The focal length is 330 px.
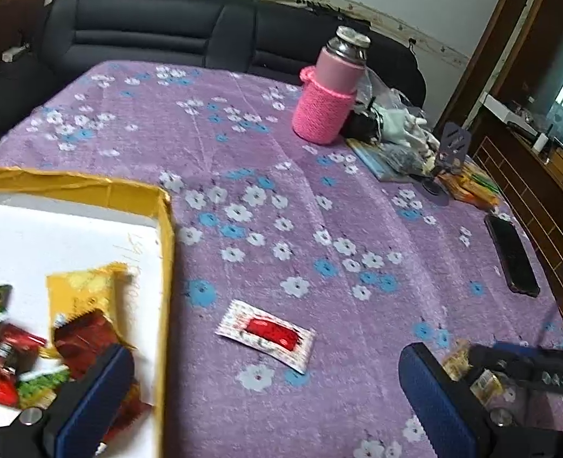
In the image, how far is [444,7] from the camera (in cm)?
133.1

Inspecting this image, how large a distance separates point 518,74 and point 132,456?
1723mm

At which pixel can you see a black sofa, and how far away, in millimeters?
(172, 38), 1167 millimeters

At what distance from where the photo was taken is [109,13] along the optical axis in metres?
1.041

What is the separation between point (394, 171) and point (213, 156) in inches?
11.33

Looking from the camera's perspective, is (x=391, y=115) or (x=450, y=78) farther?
(x=450, y=78)

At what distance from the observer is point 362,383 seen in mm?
244

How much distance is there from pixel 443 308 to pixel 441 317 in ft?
0.060

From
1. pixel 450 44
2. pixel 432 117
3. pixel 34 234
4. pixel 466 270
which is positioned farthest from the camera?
pixel 432 117

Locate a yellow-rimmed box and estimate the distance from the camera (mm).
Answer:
(167, 245), 235 mm

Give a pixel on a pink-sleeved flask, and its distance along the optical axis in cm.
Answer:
(330, 95), 44.0 cm

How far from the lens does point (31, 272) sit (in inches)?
8.25

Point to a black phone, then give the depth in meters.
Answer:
(511, 256), 0.448 meters

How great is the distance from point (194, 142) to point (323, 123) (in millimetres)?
192

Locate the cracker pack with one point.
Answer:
(487, 387)

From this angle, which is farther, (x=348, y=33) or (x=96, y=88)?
(x=96, y=88)

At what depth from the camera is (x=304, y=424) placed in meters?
0.206

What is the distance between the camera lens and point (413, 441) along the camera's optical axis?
0.215 metres

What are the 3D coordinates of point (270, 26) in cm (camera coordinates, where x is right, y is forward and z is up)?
(-3.6, 122.1, 85.8)

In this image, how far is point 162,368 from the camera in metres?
0.167

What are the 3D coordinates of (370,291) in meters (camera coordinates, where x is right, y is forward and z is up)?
(0.089, 0.319, -0.061)

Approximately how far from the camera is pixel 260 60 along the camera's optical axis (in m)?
1.278
